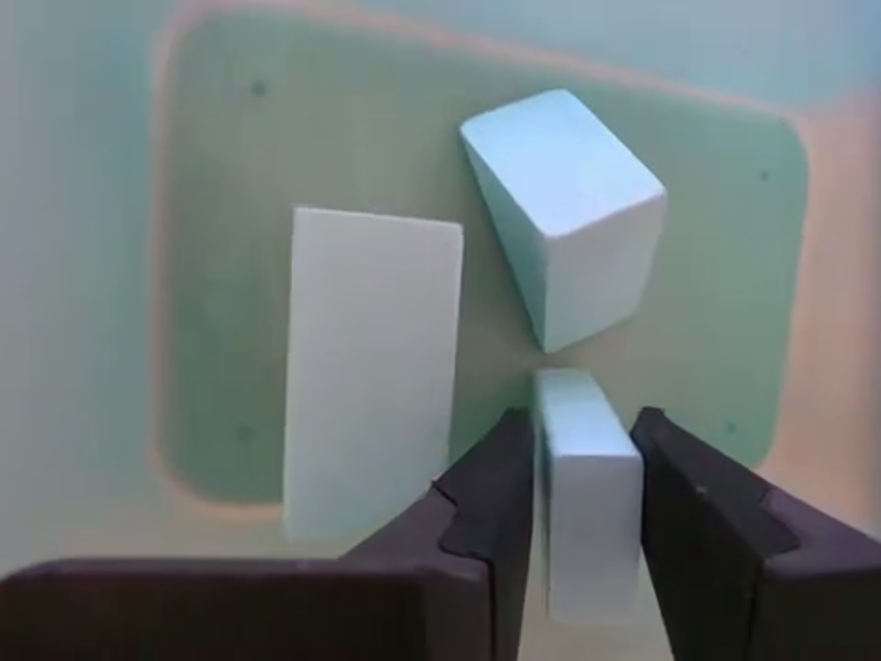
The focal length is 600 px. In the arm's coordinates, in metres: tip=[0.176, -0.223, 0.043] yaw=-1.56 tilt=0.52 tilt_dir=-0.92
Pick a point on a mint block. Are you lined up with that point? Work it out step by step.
Mint block: pixel (588, 481)
Spot straight below the gripper: (573, 440)
Gap right in the image ≈ -0.008 m (as if seen from straight overhead; perspective puts the point's pixel right of the landing spot)
Gap up in the image ≈ -0.002 m
Image right, in the arm's axes = (cos(yaw), sin(yaw)) = (cos(-1.56), sin(-1.56)) = (0.011, -1.000)
Image up, in the arm's axes = (-sin(yaw), cos(yaw)) = (1.000, 0.011)
Move = gap right × image right + gap up × image up = -0.008 × (0.011, -1.000) + (-0.002) × (1.000, 0.011) = (-0.002, 0.008) m
Target = tip + move = (0.176, -0.223) + (-0.002, 0.008) = (0.174, -0.215) m
Length of the move = √((-0.002)² + 0.008²) = 0.008 m
Lined up (within 0.02 m)? 0.008 < 0.02, so yes
